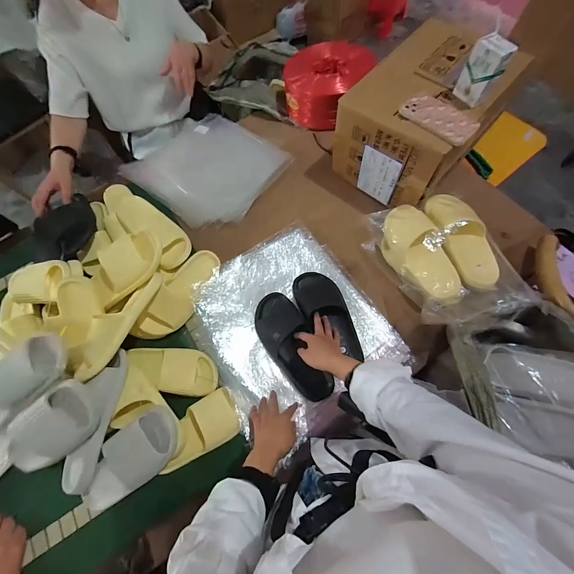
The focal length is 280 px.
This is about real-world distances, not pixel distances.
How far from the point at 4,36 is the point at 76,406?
1.725m

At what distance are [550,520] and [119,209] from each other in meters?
0.944

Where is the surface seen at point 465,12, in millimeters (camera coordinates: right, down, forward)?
(995, -1532, 1588)

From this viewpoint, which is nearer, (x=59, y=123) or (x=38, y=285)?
(x=38, y=285)

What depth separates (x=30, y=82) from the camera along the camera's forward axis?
56.53 inches

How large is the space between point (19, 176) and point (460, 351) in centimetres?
212.7

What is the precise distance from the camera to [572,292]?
791 millimetres

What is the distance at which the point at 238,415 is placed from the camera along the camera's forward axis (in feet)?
2.012

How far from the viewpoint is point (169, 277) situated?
2.254ft

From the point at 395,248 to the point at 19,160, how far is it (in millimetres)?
1922

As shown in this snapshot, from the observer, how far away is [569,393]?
555 mm

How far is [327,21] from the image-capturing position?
1740 millimetres

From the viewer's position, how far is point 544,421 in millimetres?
533

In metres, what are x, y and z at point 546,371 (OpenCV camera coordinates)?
(0.527, 0.171, 0.579)

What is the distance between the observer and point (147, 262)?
656 millimetres

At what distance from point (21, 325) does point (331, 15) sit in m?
2.205

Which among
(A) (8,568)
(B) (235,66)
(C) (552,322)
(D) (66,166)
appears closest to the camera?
(A) (8,568)

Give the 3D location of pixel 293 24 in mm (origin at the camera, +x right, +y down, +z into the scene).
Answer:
(42, -1619, 1757)

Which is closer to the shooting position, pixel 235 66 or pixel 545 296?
pixel 545 296

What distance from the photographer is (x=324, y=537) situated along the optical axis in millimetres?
312

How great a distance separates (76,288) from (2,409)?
256mm

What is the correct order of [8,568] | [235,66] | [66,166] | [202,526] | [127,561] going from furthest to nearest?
[235,66]
[66,166]
[127,561]
[8,568]
[202,526]
